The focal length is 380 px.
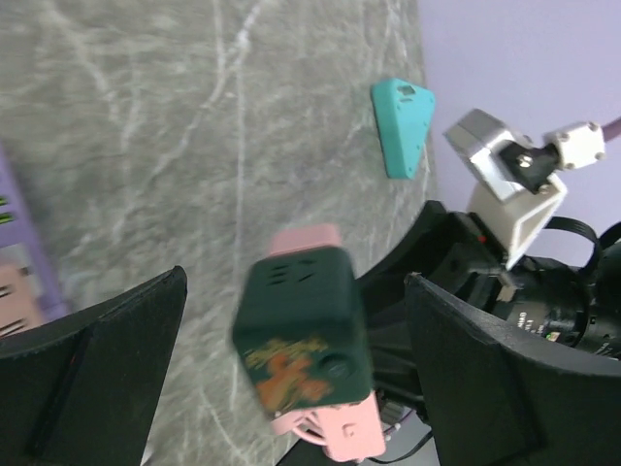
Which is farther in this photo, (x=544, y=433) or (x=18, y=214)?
(x=18, y=214)

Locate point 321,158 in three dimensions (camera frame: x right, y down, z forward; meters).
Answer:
(0.015, -0.089, 0.442)

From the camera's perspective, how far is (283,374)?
166 mm

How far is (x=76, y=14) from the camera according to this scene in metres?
0.25

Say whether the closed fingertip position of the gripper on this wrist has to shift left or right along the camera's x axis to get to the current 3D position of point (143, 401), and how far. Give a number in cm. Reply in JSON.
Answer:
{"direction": "left", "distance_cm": 4.4}

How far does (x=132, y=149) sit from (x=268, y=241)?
157 mm

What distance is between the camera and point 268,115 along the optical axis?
378 millimetres

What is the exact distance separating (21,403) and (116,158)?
244 millimetres

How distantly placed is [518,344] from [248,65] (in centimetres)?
34.7

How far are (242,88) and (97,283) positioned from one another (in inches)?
8.26

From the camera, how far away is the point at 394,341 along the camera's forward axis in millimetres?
236

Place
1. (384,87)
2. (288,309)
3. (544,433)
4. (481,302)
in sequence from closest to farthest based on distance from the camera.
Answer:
(544,433)
(288,309)
(481,302)
(384,87)

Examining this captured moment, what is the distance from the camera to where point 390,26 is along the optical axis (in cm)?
52.7

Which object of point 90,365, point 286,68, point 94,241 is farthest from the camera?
point 286,68

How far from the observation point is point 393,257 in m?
0.24

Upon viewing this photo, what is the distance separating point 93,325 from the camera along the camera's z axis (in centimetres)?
9.0

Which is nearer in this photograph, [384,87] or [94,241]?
[94,241]

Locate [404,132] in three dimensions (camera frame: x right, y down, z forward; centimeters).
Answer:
(12.7, -13.8, 50.9)

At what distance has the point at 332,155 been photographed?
455 millimetres

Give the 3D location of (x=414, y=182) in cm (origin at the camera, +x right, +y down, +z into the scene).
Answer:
(17.0, -8.6, 61.0)

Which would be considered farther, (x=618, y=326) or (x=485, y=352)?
(x=618, y=326)

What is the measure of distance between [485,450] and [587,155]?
150 millimetres

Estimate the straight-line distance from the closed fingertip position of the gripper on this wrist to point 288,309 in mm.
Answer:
18

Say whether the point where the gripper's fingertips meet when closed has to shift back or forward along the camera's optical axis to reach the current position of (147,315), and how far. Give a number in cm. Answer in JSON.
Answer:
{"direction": "back", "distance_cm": 3.3}

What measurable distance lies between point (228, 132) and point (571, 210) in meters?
0.53

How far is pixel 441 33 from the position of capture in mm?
597

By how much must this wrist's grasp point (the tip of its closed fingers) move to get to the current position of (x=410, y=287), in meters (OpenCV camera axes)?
(0.044, 0.002, -0.009)
